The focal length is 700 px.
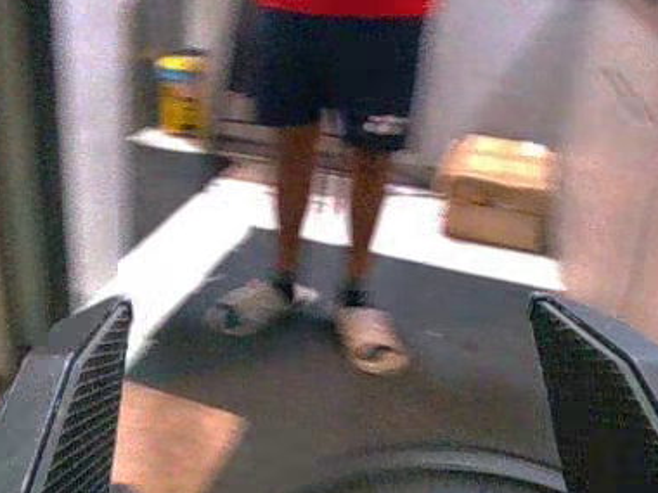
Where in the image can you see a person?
(348,26)

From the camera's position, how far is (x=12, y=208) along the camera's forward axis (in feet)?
3.406

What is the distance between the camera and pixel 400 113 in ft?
4.059

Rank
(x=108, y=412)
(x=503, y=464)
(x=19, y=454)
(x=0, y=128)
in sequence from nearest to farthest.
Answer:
1. (x=19, y=454)
2. (x=108, y=412)
3. (x=503, y=464)
4. (x=0, y=128)

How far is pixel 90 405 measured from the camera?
0.287ft

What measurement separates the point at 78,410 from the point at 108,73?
1.185 meters

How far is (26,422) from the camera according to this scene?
76 millimetres

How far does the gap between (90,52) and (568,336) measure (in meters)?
1.140

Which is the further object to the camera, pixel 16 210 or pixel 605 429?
pixel 16 210

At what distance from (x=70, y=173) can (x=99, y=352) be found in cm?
111.3

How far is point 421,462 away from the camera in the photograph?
16.92 inches

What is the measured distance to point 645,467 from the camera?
0.082m

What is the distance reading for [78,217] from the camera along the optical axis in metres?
1.174

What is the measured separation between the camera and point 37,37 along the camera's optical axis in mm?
985

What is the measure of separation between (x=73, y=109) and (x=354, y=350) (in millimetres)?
689

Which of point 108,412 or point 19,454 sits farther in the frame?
point 108,412

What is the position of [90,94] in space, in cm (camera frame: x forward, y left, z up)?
(113.4, 40.3, 25.7)

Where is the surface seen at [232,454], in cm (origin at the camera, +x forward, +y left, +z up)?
(113.4, 15.9, -34.2)
